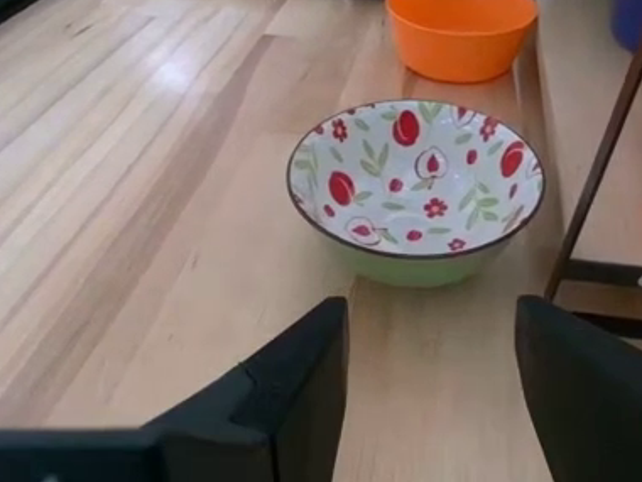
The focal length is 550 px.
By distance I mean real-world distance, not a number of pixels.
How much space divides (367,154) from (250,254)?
83mm

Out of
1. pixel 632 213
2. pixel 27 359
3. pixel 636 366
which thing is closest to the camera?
pixel 636 366

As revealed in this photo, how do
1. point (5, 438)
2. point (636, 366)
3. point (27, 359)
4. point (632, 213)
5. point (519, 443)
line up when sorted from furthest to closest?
point (27, 359) → point (632, 213) → point (519, 443) → point (636, 366) → point (5, 438)

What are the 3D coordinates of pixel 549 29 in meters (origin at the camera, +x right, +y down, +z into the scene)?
(0.169, -0.156, 0.382)

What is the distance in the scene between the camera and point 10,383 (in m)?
0.254

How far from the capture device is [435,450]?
0.702ft

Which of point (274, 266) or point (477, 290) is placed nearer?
point (477, 290)

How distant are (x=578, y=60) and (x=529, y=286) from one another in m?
0.178

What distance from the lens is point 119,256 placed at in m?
0.306

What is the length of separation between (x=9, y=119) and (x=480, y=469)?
0.391m

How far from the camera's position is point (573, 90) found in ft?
1.044

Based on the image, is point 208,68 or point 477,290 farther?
point 208,68

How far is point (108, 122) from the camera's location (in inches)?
15.90

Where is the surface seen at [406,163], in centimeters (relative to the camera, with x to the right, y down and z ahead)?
(4.9, -4.4, 30.6)

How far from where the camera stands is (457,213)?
292 mm

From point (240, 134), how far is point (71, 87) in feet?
0.512

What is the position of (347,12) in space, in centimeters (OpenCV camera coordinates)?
(2.6, -22.0, 52.4)

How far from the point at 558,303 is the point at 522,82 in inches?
8.85

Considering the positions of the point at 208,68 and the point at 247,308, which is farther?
the point at 208,68

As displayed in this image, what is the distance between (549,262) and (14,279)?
0.910ft

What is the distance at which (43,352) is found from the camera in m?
0.264

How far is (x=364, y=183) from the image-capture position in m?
0.303

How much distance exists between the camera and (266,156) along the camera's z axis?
0.362 meters
